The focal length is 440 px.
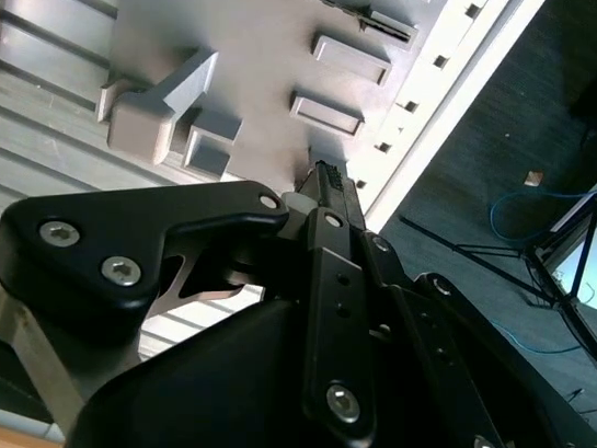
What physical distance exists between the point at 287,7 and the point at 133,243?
27.5 cm

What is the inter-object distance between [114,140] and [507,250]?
129.6 cm

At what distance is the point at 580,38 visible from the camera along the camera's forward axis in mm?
1068

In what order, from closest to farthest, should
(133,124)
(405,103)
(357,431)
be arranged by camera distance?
1. (357,431)
2. (133,124)
3. (405,103)

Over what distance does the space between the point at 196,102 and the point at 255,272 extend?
10.43 inches

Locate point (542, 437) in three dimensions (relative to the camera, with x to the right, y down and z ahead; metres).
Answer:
(0.047, 0.041, 0.083)

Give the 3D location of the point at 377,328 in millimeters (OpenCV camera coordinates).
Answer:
(19, 24, 103)

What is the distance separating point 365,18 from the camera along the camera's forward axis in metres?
0.286

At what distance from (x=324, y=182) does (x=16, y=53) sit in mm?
318

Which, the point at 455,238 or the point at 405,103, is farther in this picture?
the point at 455,238

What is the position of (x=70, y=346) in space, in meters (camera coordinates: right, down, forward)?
(-0.038, 0.021, 0.073)

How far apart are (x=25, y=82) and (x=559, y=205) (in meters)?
1.426

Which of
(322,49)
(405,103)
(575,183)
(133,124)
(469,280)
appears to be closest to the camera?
(133,124)

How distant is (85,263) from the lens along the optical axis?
2.89 inches

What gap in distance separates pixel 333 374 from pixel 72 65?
36.0 cm

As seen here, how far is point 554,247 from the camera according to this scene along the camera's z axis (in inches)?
50.08

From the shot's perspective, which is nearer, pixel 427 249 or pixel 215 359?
pixel 215 359

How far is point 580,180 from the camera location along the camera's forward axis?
4.193 feet

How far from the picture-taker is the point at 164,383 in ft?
0.208

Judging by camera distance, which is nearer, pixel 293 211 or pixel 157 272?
pixel 157 272

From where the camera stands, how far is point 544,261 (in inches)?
51.34

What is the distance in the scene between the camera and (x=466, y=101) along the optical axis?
342 millimetres

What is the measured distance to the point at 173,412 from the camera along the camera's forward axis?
0.060 meters
